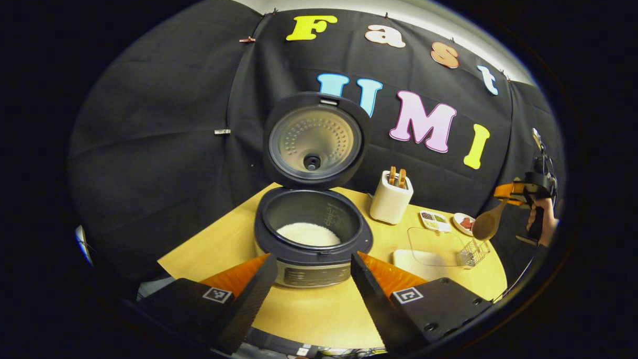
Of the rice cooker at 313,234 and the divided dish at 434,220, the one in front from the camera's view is the rice cooker.
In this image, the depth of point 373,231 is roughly 53.8 cm.
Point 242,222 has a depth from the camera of 47.3 cm.
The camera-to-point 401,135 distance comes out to 73.6 cm.
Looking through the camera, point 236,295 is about 6.7 cm away.
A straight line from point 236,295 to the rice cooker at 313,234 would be 33.8 cm long.
